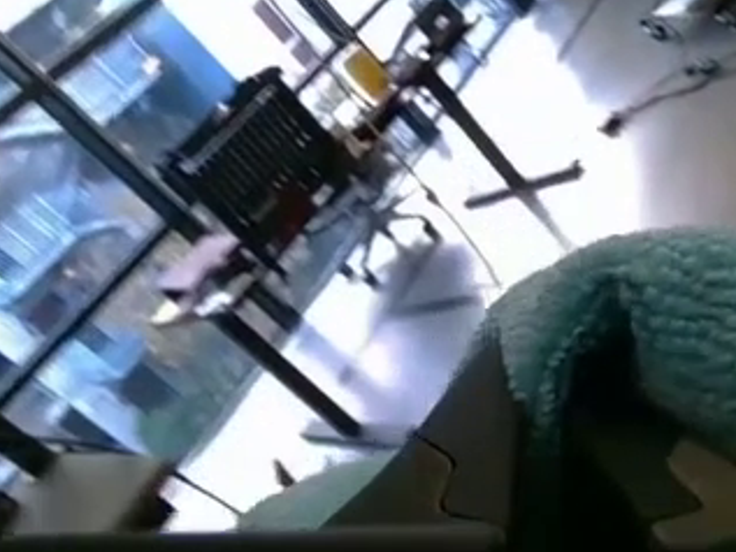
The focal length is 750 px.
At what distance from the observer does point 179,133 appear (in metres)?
3.76

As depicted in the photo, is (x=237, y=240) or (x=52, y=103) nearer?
(x=237, y=240)

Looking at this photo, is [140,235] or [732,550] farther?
[140,235]

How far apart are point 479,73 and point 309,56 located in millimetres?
1109

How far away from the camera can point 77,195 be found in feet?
11.67

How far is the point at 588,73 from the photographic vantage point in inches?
143.09

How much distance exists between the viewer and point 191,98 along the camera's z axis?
12.439ft

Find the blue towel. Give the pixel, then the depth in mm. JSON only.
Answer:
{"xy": [727, 349], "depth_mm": 73}

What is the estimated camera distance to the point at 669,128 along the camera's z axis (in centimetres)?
274.1

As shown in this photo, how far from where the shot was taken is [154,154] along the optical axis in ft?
12.14

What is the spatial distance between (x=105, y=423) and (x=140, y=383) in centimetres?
22.2

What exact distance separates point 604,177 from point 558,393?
114.83 inches

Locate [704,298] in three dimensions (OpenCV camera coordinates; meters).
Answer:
(0.036, 0.002, 0.076)

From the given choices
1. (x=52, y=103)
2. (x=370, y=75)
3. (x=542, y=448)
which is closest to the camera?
(x=542, y=448)

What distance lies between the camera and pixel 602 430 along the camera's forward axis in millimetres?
75

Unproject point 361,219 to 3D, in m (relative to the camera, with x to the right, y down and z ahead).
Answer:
(-0.022, -0.286, 3.778)

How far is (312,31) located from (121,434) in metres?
2.24

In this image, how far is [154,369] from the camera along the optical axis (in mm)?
3677
